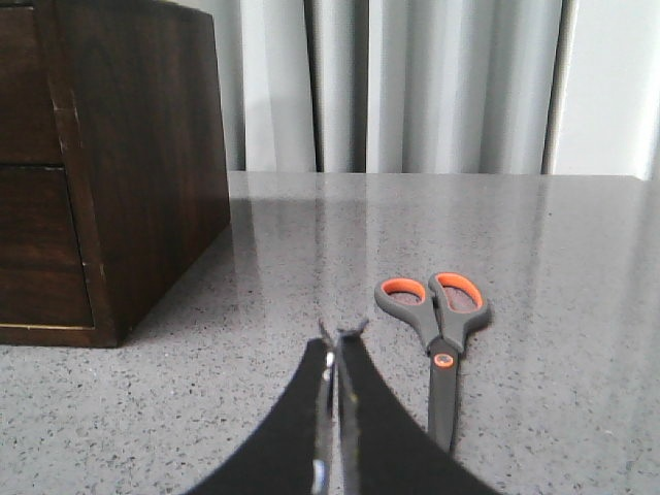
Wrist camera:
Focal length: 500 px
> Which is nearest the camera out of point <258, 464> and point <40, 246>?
point <258, 464>
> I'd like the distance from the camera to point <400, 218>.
~552mm
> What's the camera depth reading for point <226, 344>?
~316mm
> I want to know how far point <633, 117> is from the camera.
~683mm
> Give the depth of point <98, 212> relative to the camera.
~285mm
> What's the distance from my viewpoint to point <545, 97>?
~695mm
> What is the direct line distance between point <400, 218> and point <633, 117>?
~380mm
